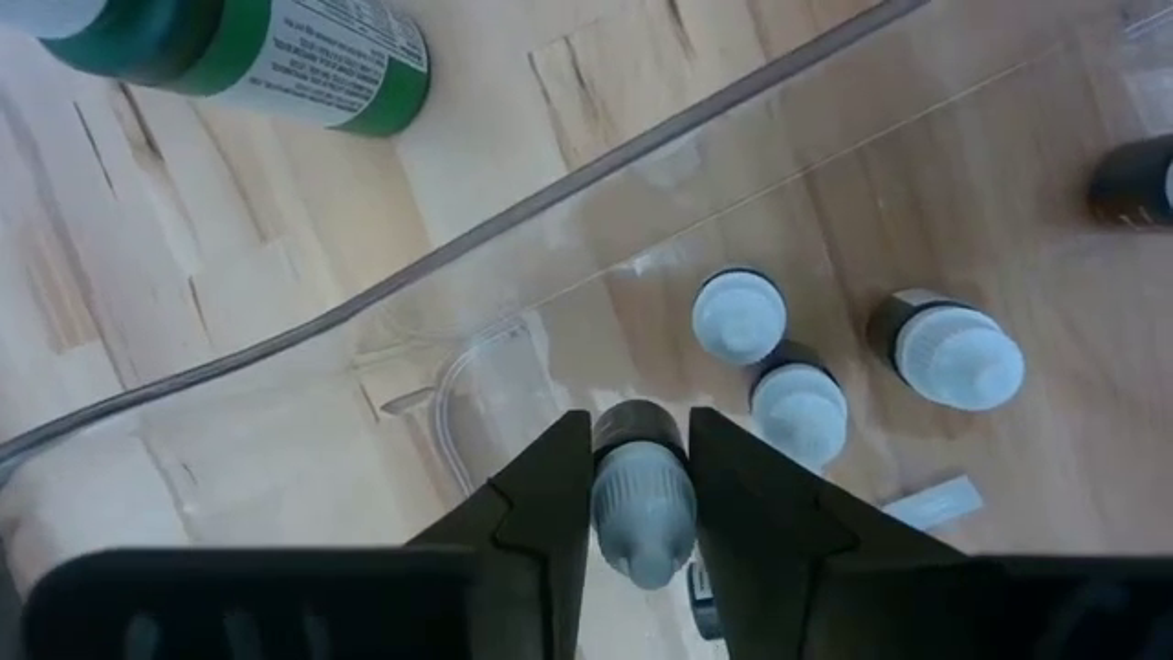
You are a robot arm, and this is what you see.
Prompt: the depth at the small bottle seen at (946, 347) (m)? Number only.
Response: 0.10

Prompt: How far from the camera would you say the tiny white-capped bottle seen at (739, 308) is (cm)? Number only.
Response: 11

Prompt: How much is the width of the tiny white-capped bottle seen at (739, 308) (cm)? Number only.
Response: 2

